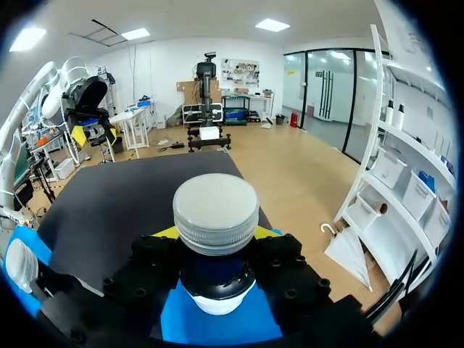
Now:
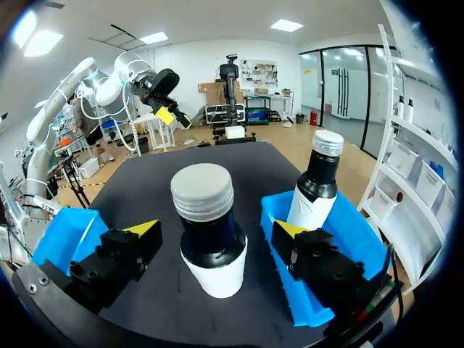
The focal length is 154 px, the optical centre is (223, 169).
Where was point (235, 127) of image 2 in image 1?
[210, 128]
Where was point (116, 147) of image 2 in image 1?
[90, 147]
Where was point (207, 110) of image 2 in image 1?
[184, 109]
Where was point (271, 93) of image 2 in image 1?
[251, 93]
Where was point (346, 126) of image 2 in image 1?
[328, 128]
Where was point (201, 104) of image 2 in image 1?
[178, 103]
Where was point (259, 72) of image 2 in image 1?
[241, 71]
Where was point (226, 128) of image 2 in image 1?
[200, 129]
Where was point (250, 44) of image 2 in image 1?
[233, 43]
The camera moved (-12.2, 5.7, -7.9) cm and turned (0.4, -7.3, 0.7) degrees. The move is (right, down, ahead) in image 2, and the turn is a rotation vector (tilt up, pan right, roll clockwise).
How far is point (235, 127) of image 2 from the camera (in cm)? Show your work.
In image 1: (210, 128)
Lens distortion: small
Without the rotation = (210, 128) rotated by (-0.4, 7.3, -0.7) degrees = (229, 129)
Parallax in x = 229 - 235 = -6 px, too small to triangulate
Depth ~ 246.5 cm
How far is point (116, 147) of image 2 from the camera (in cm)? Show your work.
In image 1: (90, 147)
Lens distortion: too large to triangulate
Depth ~ 313.0 cm
